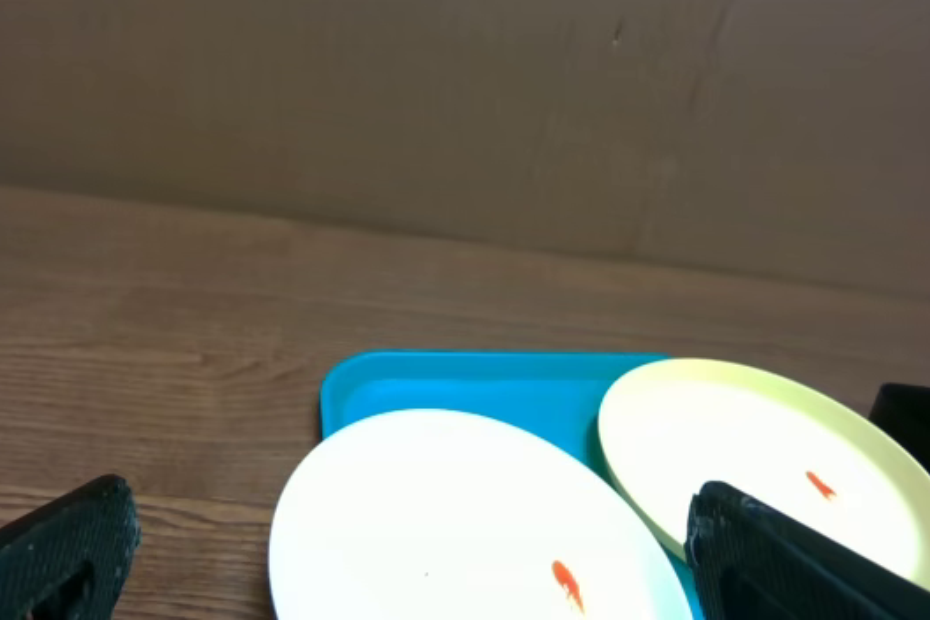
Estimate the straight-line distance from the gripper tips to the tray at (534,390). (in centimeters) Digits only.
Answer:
32.0
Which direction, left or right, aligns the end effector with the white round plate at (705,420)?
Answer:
right
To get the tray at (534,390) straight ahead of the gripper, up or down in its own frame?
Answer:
down
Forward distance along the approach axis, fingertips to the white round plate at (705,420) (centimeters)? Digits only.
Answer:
23.4
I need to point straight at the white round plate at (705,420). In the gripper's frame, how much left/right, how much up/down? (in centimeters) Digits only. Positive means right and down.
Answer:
19.5, 16.2
